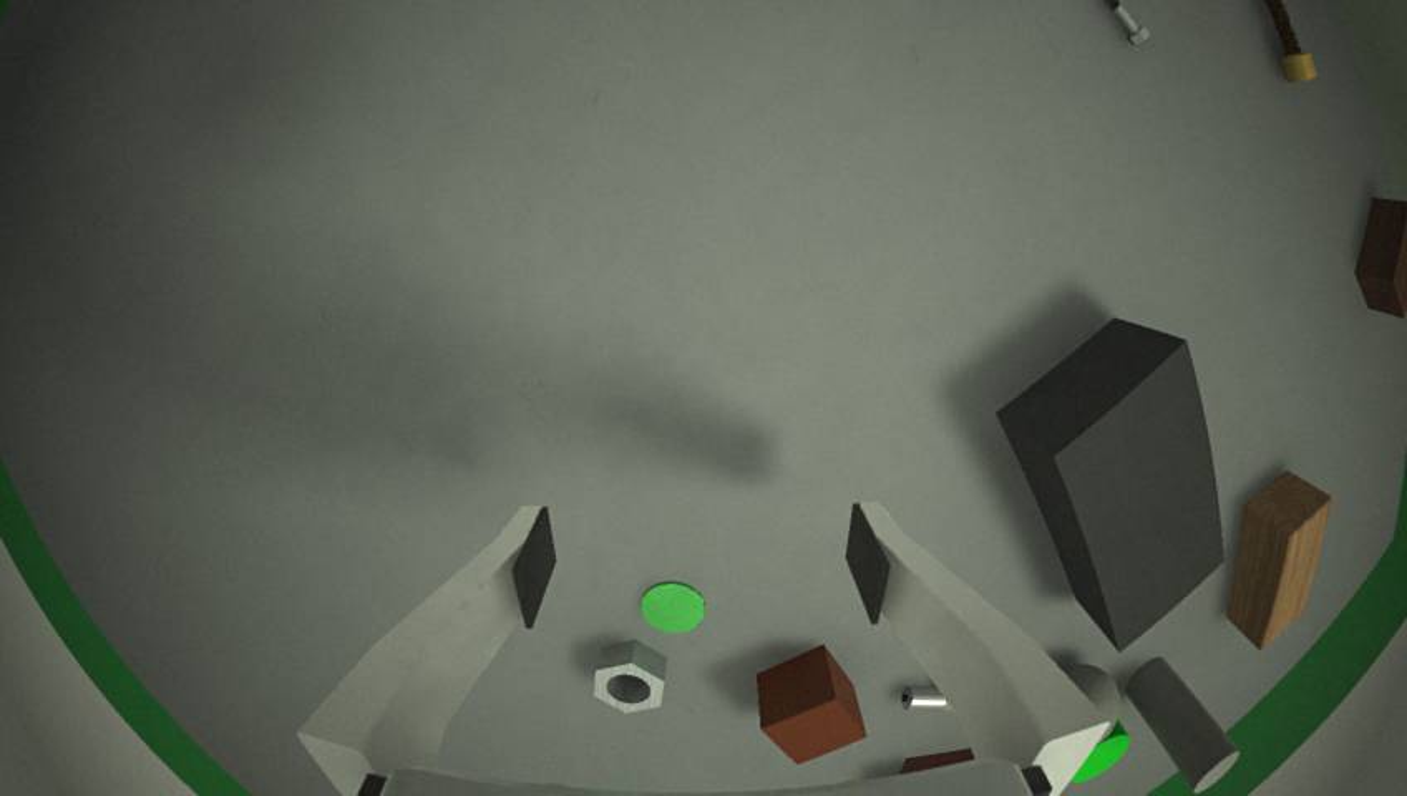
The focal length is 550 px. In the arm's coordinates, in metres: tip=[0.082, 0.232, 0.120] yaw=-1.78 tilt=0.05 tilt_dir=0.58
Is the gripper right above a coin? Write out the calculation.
Coin: at (672, 607)
Spot straight below the gripper: (703, 477)
Error right in the image ≈ -0.012 m
Error up in the image ≈ -0.052 m
Image right, in the arm's axes = (cos(yaw), sin(yaw)) = (cos(-1.78), sin(-1.78)) = (-0.208, -0.978)
Image up, in the arm's axes = (-sin(yaw), cos(yaw)) = (0.978, -0.208)
Move = error right × image right + error up × image up = -0.012 × (-0.208, -0.978) + (-0.052) × (0.978, -0.208) = (-0.048, 0.023) m
Goal = tip + move = (0.082, 0.232) + (-0.048, 0.023) = (0.034, 0.255) m
Distance to move = √((-0.048)² + 0.023²) = 0.053 m
Lined up (within 0.02 m)? 0.053 ≥ 0.02, so no
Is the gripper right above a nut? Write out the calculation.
Nut: at (624, 687)
Spot straight below the gripper: (703, 477)
Error right in the image ≈ -0.032 m
Error up in the image ≈ -0.092 m
Image right, in the arm's axes = (cos(yaw), sin(yaw)) = (cos(-1.78), sin(-1.78)) = (-0.208, -0.978)
Image up, in the arm's axes = (-sin(yaw), cos(yaw)) = (0.978, -0.208)
Move = error right × image right + error up × image up = -0.032 × (-0.208, -0.978) + (-0.092) × (0.978, -0.208) = (-0.083, 0.050) m
Goal = tip + move = (0.082, 0.232) + (-0.083, 0.050) = (-0.001, 0.282) m
Distance to move = √((-0.083)² + 0.050²) = 0.097 m
Lined up (within 0.02 m)? 0.097 ≥ 0.02, so no
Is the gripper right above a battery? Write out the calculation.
Battery: at (925, 698)
Spot straight below the gripper: (703, 477)
Error right in the image ≈ 0.091 m
Error up in the image ≈ -0.101 m
Image right, in the arm's axes = (cos(yaw), sin(yaw)) = (cos(-1.78), sin(-1.78)) = (-0.208, -0.978)
Image up, in the arm's axes = (-sin(yaw), cos(yaw)) = (0.978, -0.208)
Move = error right × image right + error up × image up = 0.091 × (-0.208, -0.978) + (-0.101) × (0.978, -0.208) = (-0.118, -0.068) m
Goal = tip + move = (0.082, 0.232) + (-0.118, -0.068) = (-0.036, 0.164) m
Distance to move = √((-0.118)² + (-0.068)²) = 0.136 m
Lined up (within 0.02 m)? 0.136 ≥ 0.02, so no
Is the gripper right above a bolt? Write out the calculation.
Bolt: at (1129, 25)
Spot straight below the gripper: (703, 477)
Error right in the image ≈ 0.147 m
Error up in the image ≈ 0.161 m
Image right, in the arm's axes = (cos(yaw), sin(yaw)) = (cos(-1.78), sin(-1.78)) = (-0.208, -0.978)
Image up, in the arm's axes = (-sin(yaw), cos(yaw)) = (0.978, -0.208)
Move = error right × image right + error up × image up = 0.147 × (-0.208, -0.978) + 0.161 × (0.978, -0.208) = (0.127, -0.177) m
Goal = tip + move = (0.082, 0.232) + (0.127, -0.177) = (0.209, 0.055) m
Distance to move = √(0.127² + (-0.177)²) = 0.218 m
Lined up (within 0.02 m)? 0.218 ≥ 0.02, so no
